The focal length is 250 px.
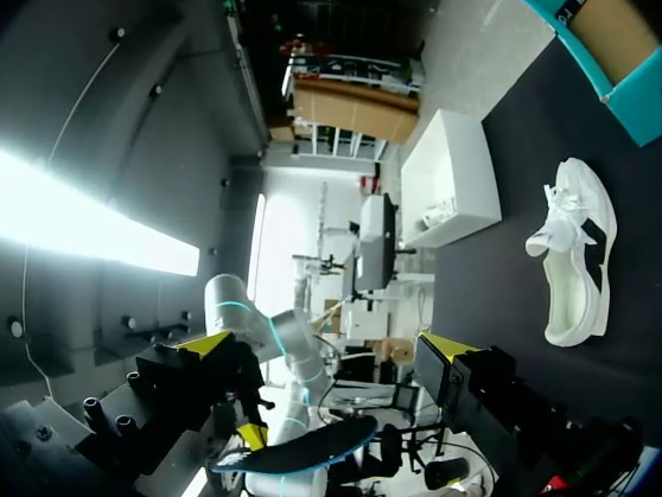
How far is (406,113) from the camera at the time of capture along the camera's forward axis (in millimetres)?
3082

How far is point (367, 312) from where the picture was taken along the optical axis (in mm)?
3906

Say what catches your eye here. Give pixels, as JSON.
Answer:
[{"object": "shoe", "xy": [570, 259]}]

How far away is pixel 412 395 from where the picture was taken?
1.734 m

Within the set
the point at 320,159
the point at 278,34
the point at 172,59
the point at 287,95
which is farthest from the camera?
the point at 320,159

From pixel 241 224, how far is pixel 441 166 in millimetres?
4840

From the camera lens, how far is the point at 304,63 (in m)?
2.673

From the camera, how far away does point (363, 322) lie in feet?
12.607

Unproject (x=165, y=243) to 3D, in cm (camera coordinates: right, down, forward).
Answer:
(-138.9, -3.9, 178.5)

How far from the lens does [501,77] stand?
1.226 meters

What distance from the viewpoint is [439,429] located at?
1.579m

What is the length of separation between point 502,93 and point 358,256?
2.093 metres

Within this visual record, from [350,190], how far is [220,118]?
311.2 cm

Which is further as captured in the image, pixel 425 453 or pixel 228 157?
pixel 228 157

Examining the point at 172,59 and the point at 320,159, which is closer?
the point at 172,59

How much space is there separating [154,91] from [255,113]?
244.8cm

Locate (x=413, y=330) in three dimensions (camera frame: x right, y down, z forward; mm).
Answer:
(1018, 1009, 2873)

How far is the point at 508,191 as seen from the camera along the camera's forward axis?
477 mm
